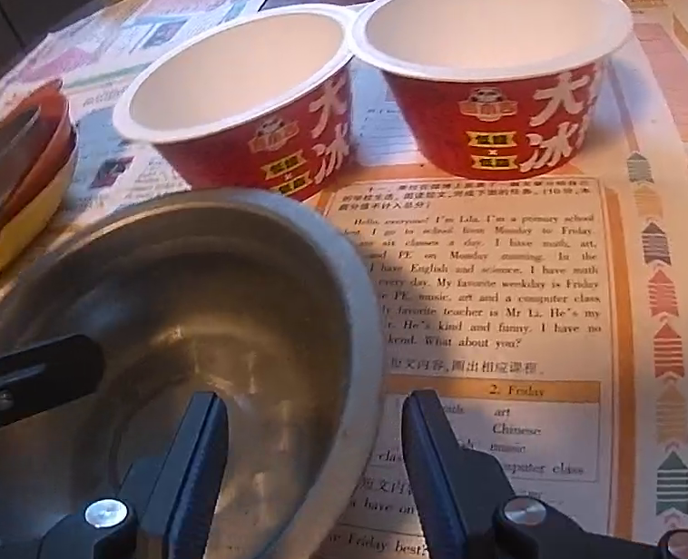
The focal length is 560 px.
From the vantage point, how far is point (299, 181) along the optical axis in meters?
0.211

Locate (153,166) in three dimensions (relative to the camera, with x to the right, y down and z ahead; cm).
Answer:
(-10.1, -6.0, 27.9)

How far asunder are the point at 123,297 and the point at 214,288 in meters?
0.034

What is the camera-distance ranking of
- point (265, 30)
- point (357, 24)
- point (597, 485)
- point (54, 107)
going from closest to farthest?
point (597, 485) → point (357, 24) → point (265, 30) → point (54, 107)

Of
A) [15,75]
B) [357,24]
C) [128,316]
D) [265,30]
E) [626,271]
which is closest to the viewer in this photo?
[626,271]

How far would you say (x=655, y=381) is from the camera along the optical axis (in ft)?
0.444

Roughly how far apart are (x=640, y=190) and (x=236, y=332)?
149mm

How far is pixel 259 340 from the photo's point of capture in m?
0.170

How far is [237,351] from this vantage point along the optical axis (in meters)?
0.172

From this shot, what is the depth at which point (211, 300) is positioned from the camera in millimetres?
177

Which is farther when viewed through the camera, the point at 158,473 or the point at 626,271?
the point at 626,271

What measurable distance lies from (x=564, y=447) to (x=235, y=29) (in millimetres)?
223

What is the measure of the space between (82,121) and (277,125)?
25.1cm

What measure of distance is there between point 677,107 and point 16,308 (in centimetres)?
27.2

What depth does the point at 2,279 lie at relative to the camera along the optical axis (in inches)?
10.09

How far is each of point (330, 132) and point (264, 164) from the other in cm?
2.9

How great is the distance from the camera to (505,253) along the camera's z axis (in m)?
0.178

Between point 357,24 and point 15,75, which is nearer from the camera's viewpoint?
point 357,24

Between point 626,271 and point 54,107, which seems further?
point 54,107

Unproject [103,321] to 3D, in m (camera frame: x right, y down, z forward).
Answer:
(-0.082, 0.015, 0.178)

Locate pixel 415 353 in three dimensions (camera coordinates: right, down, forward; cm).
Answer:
(2.1, 2.2, 16.5)

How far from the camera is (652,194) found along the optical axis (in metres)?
0.176

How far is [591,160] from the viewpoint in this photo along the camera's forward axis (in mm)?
194
